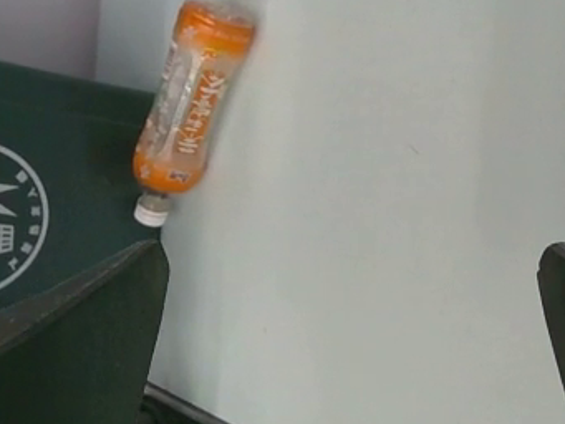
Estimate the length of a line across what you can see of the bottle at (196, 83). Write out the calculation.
Actual size ~ 22.3 cm
Edge pixels: (149, 226), (224, 1)
Size in pixels = sqrt((224 - 149)**2 + (226 - 1)**2) = 237 px
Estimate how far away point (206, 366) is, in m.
0.61
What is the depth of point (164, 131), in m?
0.57
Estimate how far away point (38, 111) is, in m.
0.56
